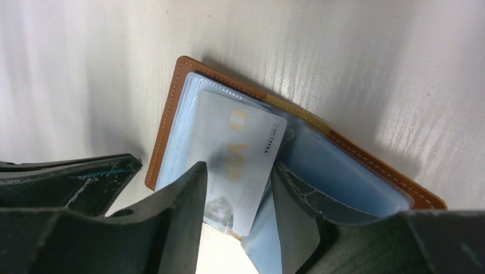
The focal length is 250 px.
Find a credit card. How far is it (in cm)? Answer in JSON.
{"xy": [238, 131], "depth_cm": 14.1}
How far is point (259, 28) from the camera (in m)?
0.14
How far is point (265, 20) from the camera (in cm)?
13.9
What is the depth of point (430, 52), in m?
0.11
